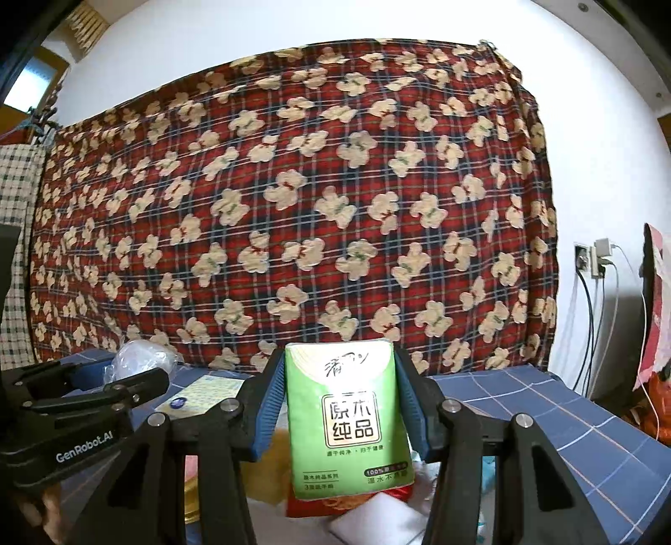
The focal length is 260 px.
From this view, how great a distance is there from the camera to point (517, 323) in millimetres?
479

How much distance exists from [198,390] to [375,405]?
300 mm

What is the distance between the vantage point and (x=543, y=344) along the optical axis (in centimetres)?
44.9

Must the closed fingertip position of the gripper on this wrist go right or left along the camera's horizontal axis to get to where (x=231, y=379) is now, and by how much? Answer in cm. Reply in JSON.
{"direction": "left", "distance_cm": 16.0}

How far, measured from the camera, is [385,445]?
8.7cm

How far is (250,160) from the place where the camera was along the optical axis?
435 millimetres

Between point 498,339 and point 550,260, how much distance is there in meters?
0.220

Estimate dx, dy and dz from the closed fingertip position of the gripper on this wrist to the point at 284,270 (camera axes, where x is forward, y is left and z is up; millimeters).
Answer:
(330, 98, 69)

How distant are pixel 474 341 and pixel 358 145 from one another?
459 millimetres

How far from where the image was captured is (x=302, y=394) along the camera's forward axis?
0.316 feet

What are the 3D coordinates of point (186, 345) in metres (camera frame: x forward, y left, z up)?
(0.471, 0.322, -0.121)

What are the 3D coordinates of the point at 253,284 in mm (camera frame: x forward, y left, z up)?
(458, 157, 7)

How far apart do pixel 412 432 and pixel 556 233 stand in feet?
2.043

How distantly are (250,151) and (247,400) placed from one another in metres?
0.498

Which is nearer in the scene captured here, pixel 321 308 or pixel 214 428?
pixel 214 428

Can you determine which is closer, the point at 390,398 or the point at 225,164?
the point at 390,398

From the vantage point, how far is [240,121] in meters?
0.443

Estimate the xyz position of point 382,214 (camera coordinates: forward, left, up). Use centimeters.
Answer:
(45.6, -8.0, 13.7)

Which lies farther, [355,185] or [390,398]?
[355,185]

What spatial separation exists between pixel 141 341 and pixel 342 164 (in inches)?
16.68

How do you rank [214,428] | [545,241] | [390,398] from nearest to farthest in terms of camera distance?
[214,428] < [390,398] < [545,241]

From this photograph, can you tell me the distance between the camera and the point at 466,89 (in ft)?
1.451

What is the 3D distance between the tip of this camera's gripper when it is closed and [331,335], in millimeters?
359

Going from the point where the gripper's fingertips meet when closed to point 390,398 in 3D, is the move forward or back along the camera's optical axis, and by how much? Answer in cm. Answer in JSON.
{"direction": "back", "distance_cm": 3.3}

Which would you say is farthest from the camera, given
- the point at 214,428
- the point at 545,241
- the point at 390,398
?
the point at 545,241

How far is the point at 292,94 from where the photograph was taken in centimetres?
44.0

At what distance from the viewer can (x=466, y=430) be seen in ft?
0.198
